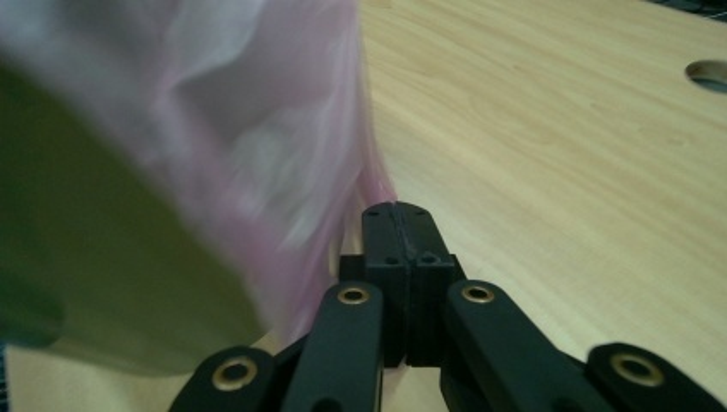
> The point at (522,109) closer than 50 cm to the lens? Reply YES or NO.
YES
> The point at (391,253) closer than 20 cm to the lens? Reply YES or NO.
YES
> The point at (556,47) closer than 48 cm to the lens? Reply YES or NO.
YES
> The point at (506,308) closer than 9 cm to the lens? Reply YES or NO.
YES
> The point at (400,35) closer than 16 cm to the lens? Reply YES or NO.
NO
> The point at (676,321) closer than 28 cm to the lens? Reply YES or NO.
YES
